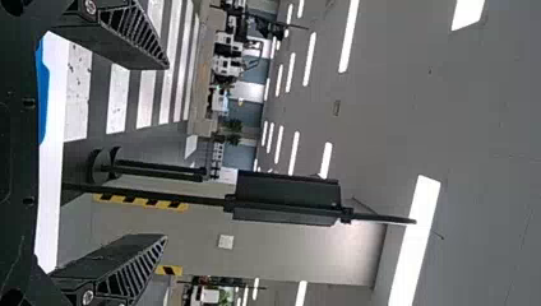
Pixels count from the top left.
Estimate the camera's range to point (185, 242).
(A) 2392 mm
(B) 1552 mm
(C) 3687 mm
A
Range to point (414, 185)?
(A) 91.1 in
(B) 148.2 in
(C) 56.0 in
A
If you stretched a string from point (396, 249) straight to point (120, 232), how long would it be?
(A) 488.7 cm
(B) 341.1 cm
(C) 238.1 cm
C
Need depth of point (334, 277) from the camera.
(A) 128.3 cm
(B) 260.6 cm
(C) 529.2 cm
B
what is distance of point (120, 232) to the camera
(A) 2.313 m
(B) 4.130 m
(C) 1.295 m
A
